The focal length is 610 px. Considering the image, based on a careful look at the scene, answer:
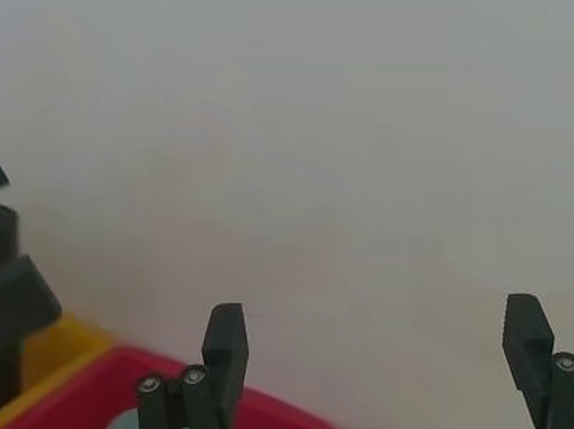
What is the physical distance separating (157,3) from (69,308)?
245mm

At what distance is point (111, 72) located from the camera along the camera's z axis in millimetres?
412

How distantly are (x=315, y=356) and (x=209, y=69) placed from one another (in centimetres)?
19.5

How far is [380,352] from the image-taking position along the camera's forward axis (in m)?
0.38

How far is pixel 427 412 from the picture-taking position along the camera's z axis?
380 mm

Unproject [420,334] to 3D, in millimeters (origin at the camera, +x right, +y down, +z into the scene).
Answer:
(81, 73, 366)

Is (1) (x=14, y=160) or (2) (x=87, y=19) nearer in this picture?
(2) (x=87, y=19)

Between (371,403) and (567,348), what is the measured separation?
0.13m

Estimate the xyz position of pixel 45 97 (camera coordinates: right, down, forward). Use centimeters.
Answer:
(-16.6, -8.2, 44.2)

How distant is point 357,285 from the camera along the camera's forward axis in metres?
0.38

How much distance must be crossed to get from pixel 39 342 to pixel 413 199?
12.07 inches

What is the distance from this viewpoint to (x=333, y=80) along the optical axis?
34.1 centimetres

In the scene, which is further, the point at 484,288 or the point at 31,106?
the point at 31,106

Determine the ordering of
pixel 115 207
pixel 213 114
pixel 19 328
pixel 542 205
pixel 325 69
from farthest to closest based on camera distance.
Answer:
pixel 115 207
pixel 213 114
pixel 325 69
pixel 542 205
pixel 19 328

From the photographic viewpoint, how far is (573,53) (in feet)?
0.91

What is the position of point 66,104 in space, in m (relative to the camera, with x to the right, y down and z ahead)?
(-0.151, -0.076, 0.436)

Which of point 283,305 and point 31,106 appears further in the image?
point 31,106

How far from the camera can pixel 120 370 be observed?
442 mm

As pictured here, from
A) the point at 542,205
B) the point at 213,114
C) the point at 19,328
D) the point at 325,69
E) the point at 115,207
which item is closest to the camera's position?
the point at 19,328

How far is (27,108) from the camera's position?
0.45m

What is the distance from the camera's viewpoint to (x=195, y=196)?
0.41m

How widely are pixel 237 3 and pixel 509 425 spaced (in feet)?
0.97

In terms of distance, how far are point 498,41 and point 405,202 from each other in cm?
10.3
